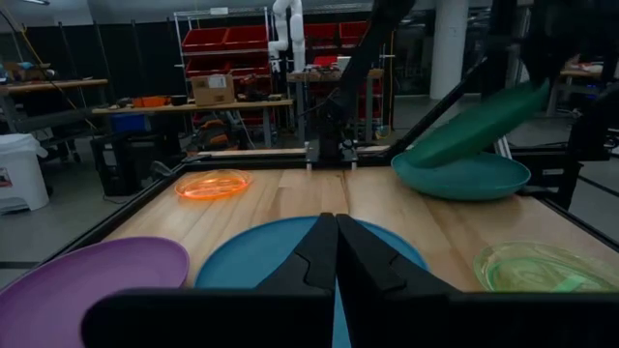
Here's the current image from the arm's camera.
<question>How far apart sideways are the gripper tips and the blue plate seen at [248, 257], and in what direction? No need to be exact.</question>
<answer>Left: 9 cm</answer>
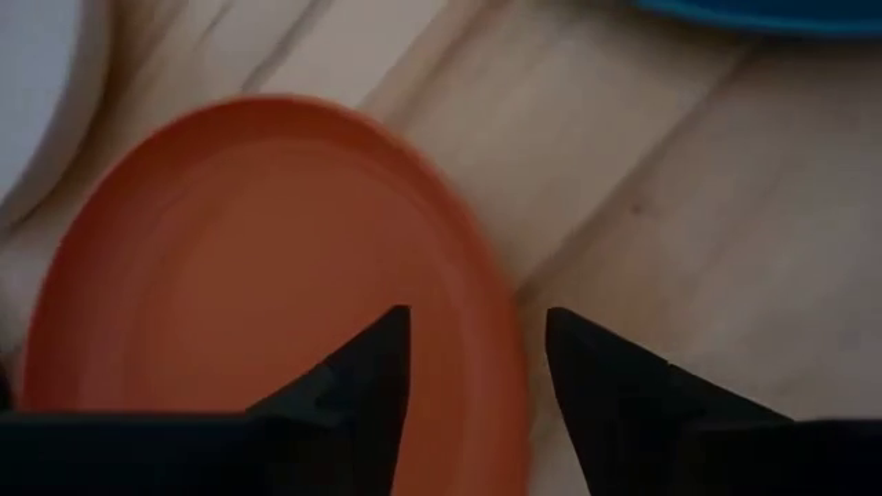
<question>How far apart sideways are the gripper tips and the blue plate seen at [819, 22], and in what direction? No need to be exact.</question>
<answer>Right: 9 cm</answer>
